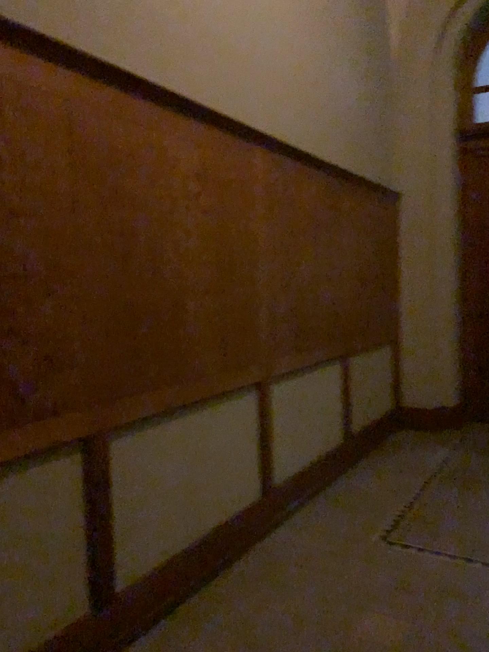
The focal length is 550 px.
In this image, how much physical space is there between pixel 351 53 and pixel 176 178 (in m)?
2.92

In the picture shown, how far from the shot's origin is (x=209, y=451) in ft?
9.28

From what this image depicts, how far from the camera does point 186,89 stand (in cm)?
265

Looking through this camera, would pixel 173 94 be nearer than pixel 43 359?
No

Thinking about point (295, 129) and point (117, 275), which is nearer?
point (117, 275)

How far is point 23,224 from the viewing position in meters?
1.79

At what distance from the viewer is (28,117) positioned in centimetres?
182

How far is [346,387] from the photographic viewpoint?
459cm

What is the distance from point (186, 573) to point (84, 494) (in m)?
0.81

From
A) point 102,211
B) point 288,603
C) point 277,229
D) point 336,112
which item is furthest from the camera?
point 336,112

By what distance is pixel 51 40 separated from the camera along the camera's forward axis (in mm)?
1911

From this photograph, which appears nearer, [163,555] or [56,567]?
[56,567]

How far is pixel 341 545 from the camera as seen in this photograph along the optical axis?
115 inches

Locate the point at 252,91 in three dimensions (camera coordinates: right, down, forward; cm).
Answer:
(5, -133, 320)

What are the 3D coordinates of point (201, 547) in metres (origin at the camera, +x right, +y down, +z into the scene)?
(-0.21, 1.14, 2.71)

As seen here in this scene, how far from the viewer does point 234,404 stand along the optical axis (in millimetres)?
3033

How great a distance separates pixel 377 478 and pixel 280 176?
221cm

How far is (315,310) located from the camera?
3.95 meters

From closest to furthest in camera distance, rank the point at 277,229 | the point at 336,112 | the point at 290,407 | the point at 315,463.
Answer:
the point at 277,229 → the point at 290,407 → the point at 315,463 → the point at 336,112

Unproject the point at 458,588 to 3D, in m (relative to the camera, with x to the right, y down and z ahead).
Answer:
(0.98, 1.22, 2.48)

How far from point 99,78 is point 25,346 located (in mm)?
1052

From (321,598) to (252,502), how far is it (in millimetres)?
848

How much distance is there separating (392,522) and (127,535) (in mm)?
1649
